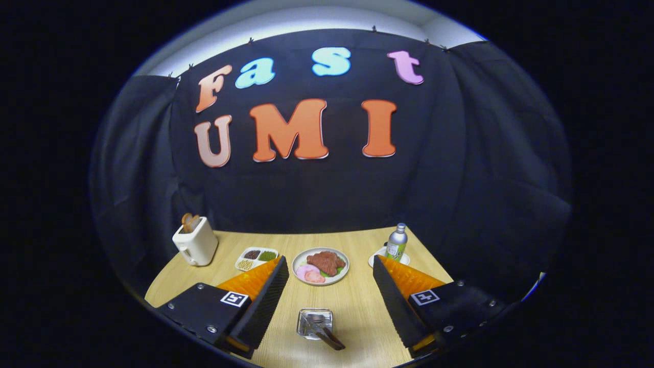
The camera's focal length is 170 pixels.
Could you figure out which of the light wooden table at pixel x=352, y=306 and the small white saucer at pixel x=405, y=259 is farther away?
the small white saucer
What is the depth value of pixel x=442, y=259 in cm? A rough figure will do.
77 centimeters
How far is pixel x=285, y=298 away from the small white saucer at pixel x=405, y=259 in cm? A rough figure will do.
43 centimeters
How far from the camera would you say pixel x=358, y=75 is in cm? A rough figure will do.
54 centimeters
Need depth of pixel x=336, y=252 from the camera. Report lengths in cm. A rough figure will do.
57 centimeters
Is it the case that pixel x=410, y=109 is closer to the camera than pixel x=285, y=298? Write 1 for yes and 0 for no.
0
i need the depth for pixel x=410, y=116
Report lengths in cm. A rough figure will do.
61 centimeters
